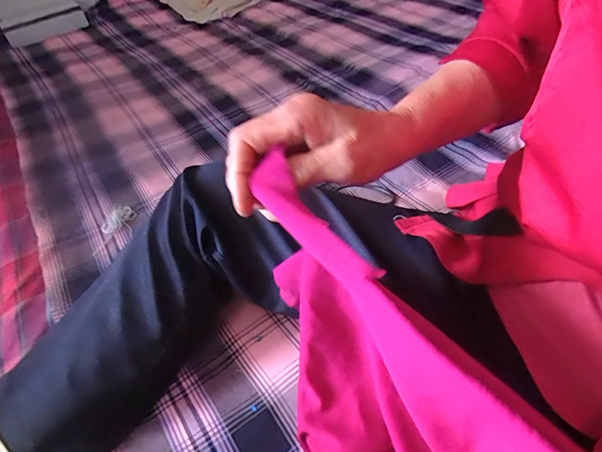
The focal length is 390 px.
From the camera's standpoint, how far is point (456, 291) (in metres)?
0.375

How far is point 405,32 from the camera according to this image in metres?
0.990

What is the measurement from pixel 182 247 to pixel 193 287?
0.046 metres

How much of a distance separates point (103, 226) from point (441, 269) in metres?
0.522

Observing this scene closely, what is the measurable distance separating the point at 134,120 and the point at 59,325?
571 millimetres

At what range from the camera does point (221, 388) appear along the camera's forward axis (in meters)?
0.437

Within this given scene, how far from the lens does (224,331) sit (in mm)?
477

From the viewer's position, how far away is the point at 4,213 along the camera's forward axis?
65.6 cm

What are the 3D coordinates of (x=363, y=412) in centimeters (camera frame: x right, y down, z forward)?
(6.0, 17.8, 37.1)

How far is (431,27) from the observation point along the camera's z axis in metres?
1.027

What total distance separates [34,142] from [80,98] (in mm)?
163

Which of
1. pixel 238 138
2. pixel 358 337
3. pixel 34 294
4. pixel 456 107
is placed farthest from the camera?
pixel 34 294

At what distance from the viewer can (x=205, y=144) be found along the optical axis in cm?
77.5

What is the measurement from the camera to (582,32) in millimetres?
205

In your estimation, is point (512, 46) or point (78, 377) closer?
point (512, 46)

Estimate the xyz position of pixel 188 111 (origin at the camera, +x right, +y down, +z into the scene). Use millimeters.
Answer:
(-251, -255, 865)

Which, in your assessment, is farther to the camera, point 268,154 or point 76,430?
point 76,430

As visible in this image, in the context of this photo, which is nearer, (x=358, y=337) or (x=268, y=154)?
(x=268, y=154)

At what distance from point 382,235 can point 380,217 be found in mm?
24

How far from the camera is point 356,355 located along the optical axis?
0.363 meters

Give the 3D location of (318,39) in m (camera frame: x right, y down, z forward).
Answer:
(0.048, -0.499, 1.040)

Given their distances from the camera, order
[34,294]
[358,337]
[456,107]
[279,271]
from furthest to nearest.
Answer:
[34,294]
[279,271]
[358,337]
[456,107]

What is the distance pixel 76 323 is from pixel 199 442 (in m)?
0.181
